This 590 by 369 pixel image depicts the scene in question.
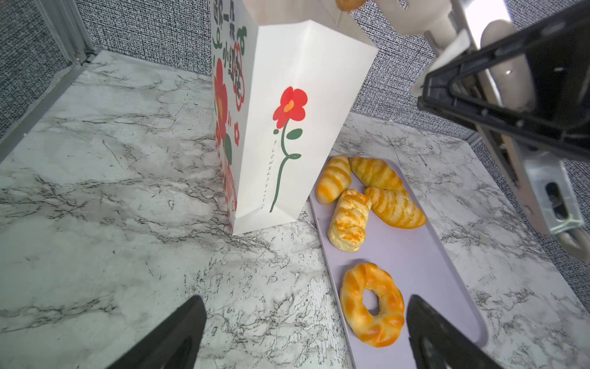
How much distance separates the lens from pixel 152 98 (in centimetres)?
41.2

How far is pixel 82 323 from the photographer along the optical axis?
0.220 meters

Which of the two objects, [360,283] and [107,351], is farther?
[360,283]

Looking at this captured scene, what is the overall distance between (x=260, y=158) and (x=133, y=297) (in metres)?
0.219

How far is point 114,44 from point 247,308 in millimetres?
604

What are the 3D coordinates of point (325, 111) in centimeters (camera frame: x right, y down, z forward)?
(2.1, -6.9, 19.8)

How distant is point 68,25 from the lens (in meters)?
0.416

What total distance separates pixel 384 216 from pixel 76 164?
51.6 centimetres

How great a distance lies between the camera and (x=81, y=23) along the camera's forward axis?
432 mm

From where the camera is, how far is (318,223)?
0.377 metres

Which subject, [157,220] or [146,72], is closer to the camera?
[157,220]

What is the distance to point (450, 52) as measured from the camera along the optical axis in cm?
11.3

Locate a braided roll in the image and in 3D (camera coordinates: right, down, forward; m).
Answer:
(349, 220), at (0.077, 0.049, 0.347)

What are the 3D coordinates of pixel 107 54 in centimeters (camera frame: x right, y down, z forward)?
(-41.8, -26.6, 43.8)

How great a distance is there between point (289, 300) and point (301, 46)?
0.936ft

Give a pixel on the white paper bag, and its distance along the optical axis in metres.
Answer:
[287, 128], 0.200 metres

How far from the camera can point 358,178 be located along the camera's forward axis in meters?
0.467

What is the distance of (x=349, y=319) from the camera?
0.938ft

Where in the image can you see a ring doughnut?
(372, 305)

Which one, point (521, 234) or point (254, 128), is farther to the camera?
point (521, 234)

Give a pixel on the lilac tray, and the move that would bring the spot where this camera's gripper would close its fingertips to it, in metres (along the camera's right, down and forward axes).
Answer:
(424,261), offset (0.235, 0.082, 0.308)
